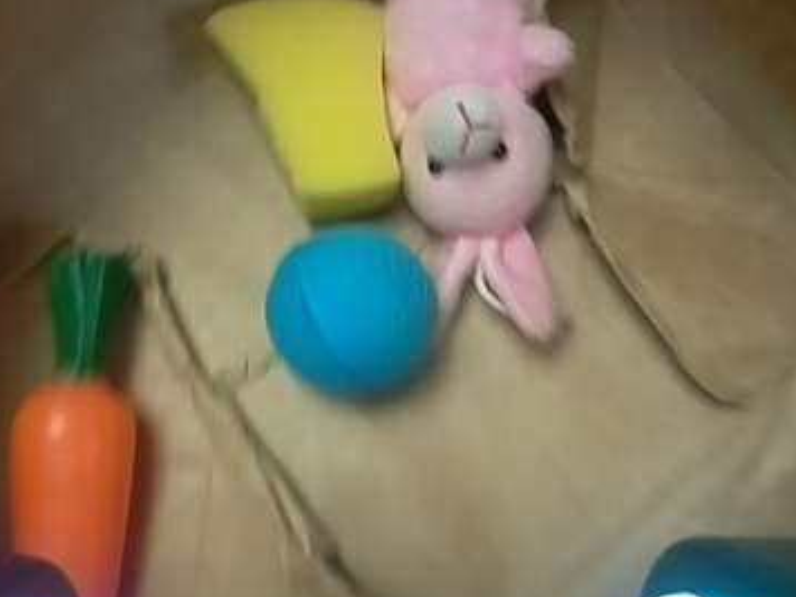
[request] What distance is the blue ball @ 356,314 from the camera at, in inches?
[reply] 6.4 in
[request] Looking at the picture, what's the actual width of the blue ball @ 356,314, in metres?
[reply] 0.039 m
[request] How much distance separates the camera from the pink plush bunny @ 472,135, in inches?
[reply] 6.4 in
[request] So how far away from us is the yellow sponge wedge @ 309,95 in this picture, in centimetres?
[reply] 17.9 cm
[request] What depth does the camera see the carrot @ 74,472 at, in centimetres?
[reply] 17.3 cm
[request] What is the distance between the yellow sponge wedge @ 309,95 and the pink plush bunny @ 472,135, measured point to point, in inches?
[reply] 1.7 in
